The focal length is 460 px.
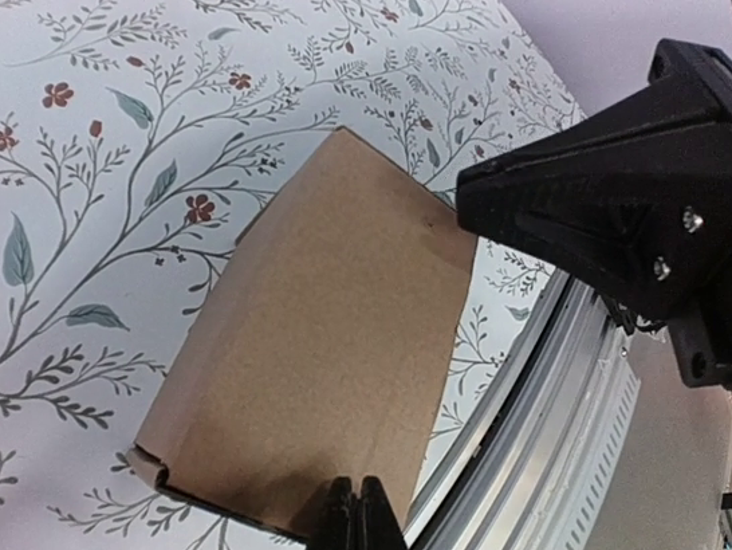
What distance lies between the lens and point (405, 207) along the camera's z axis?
5.20 inches

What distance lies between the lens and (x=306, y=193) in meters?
0.117

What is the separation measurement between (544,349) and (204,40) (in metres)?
0.317

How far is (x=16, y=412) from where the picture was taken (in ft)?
0.447

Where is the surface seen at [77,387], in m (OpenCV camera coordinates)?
(-0.115, 0.046, 0.154)

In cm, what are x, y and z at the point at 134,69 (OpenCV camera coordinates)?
(-12.4, -11.0, 20.6)

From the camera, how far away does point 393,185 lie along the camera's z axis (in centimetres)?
13.2

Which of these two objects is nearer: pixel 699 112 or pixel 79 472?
pixel 699 112

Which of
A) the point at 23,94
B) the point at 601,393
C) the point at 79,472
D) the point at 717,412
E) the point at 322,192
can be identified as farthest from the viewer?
the point at 717,412

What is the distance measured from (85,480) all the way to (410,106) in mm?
307

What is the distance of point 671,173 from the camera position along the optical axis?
89 mm

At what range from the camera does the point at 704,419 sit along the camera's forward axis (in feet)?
1.665

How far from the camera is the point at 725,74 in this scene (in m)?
0.102

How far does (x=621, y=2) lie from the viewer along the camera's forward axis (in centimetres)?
45.9

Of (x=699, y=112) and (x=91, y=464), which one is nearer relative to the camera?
(x=699, y=112)

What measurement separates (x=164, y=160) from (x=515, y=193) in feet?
0.552

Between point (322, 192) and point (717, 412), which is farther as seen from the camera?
point (717, 412)

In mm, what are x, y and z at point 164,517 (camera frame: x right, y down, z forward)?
(-82, 100, 157)

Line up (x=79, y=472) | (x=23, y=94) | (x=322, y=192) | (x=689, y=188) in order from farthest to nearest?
(x=23, y=94) > (x=79, y=472) > (x=322, y=192) > (x=689, y=188)

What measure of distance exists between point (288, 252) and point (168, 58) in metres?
0.185

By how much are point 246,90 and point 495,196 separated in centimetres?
18.6

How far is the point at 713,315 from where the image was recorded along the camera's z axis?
10.7cm

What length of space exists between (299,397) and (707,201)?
10.7 centimetres
